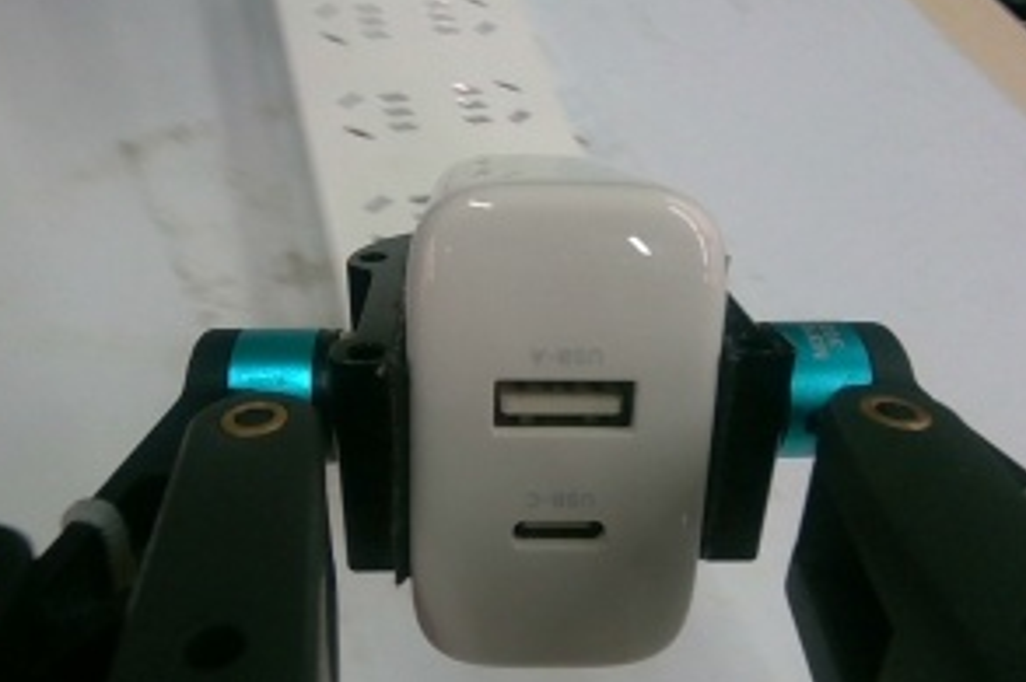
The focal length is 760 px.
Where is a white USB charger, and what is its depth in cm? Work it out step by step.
Location: (565, 421)
Opposite edges: (407, 410), (712, 410)
Apparent size = 712 - 407 = 305 px
Physical size ≈ 3.5 cm
Distance from the camera = focal length · physical size / apparent size = 760 · 3.5 / 305 = 8.7 cm
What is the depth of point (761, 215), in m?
0.284
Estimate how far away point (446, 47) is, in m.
0.260
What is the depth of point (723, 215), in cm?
28.1
